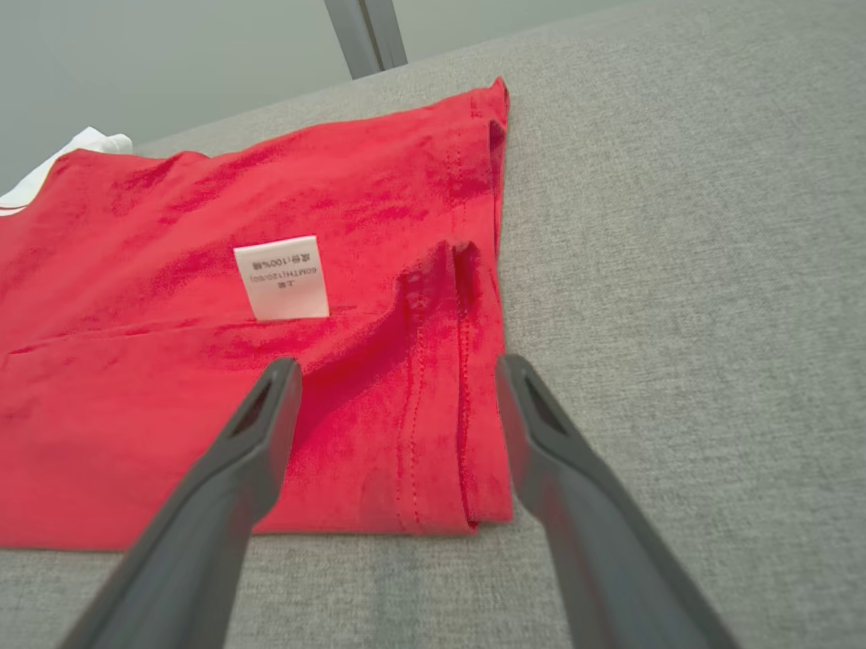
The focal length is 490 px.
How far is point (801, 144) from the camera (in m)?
0.181
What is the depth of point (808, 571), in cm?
10.9
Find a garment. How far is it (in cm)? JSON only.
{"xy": [106, 349], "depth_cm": 19.4}
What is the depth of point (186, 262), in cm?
21.6
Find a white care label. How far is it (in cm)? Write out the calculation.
Location: (280, 266)
Edges: (246, 288), (322, 275)
Size in the image = √((322 − 246)² + (288 − 275)²) = 77 px
Physical size ≈ 2.6 cm
Distance = focal length × physical size / size in the image = 490 × 2.6 / 77 = 16.5 cm
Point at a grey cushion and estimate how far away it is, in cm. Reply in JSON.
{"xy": [760, 264], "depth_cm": 15.6}
